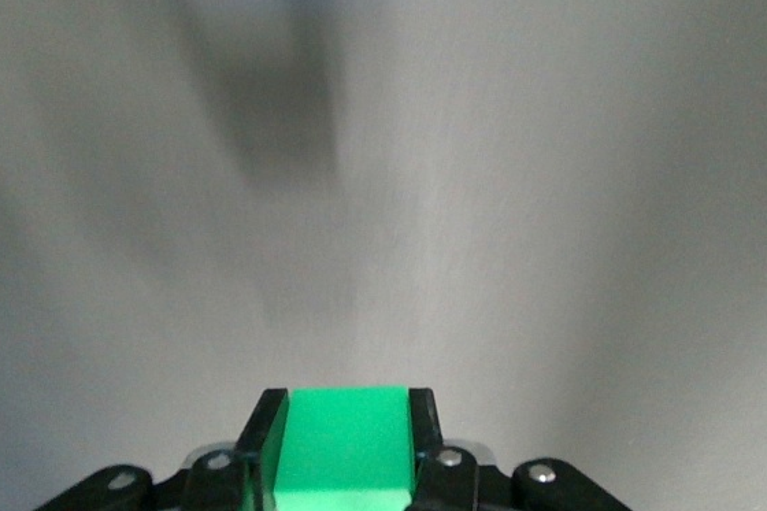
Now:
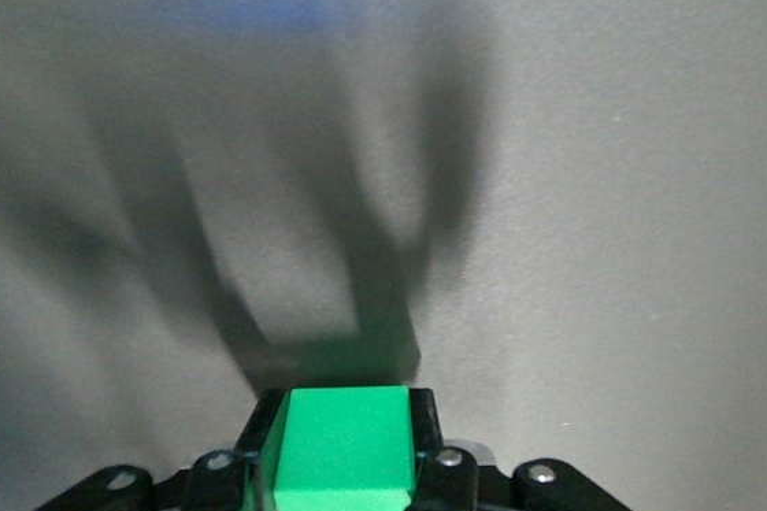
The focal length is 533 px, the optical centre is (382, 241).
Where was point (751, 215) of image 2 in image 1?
[555, 350]
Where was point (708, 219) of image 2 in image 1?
[534, 351]
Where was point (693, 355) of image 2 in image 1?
[533, 407]
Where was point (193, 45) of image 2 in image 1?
[300, 285]
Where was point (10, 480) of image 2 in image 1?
[167, 453]
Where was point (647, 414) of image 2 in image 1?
[510, 433]
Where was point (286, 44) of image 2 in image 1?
[340, 286]
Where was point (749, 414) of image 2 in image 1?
[566, 434]
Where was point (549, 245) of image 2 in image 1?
[457, 360]
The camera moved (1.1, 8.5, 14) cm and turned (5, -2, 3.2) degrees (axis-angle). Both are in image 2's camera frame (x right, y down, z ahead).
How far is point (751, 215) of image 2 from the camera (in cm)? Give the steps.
In image 1: (555, 350)
Lens distortion: small
With the camera's turn undone = (555, 350) rotated by (-5, 2, -3.2) degrees = (587, 390)
Parallax in y = 390 - 215 = 175 px
Pixels from centre = 390 - 241 = 149 px
Depth = (focal length * move down - pixels from centre * move ahead) / parallax = (533 * 8.5 - 149 * 14) / 175 = (4530.5 - 2086) / 175 = 2444.5 / 175 = 14.0 cm
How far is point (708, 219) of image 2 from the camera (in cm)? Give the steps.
In image 1: (534, 351)
Lens distortion: small
With the camera's turn undone = (534, 351) rotated by (-5, 2, -3.2) degrees = (565, 392)
Parallax in y = 392 - 219 = 173 px
Pixels from centre = 392 - 241 = 151 px
Depth = (focal length * move down - pixels from centre * move ahead) / parallax = (533 * 8.5 - 151 * 14) / 173 = (4530.5 - 2114) / 173 = 2416.5 / 173 = 14.0 cm
